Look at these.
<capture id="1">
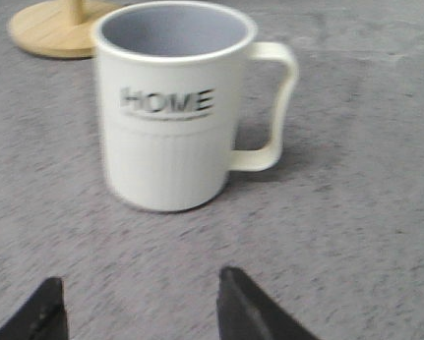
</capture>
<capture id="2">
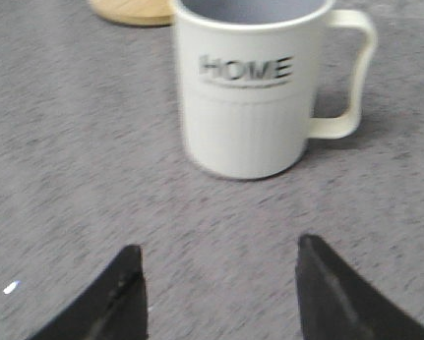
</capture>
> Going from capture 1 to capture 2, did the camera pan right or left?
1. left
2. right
1
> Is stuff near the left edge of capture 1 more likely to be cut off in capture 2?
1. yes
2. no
2
